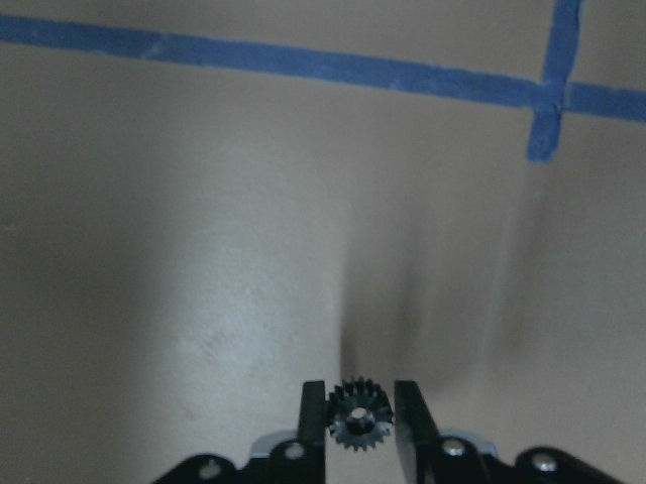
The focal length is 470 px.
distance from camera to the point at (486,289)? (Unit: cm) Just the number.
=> 16.6
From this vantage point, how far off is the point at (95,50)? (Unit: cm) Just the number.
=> 17.3
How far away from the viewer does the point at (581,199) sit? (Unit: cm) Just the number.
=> 16.0
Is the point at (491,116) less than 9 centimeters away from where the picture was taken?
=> no
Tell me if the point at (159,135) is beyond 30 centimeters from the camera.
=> no
